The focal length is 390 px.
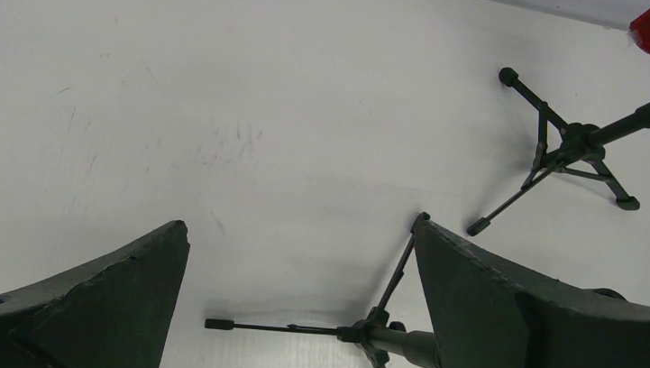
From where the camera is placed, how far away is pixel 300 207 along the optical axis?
1.169ft

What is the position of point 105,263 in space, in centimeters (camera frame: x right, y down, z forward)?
(-5.5, 2.0, 9.3)

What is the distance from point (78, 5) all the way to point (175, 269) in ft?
1.266

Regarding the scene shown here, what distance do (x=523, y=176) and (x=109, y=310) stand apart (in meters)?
0.416

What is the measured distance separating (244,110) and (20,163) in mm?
206

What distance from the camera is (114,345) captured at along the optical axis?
0.284 ft

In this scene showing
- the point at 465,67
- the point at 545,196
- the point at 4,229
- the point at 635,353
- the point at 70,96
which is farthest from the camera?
the point at 465,67

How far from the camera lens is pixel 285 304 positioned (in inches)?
12.94

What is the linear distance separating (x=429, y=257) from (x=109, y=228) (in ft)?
0.956

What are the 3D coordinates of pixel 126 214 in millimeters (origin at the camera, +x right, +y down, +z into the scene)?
(-174, 27, 327)

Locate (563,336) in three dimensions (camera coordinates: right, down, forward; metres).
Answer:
(0.040, 0.026, 0.065)

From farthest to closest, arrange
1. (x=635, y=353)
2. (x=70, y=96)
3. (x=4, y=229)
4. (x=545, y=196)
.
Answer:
(x=545, y=196) → (x=70, y=96) → (x=4, y=229) → (x=635, y=353)

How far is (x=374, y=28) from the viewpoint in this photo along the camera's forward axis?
432 millimetres

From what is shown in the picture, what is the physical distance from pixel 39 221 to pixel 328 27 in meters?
0.339

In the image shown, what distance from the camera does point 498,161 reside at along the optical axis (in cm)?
40.9

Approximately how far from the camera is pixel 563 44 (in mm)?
481

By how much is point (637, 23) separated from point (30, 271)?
20.85 inches

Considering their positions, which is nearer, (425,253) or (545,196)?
(425,253)

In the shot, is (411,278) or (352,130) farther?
(352,130)

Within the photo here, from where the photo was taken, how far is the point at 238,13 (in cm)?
40.7

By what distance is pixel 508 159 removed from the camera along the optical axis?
16.24 inches

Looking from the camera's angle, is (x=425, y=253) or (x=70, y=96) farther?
(x=70, y=96)

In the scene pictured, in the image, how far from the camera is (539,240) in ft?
1.279
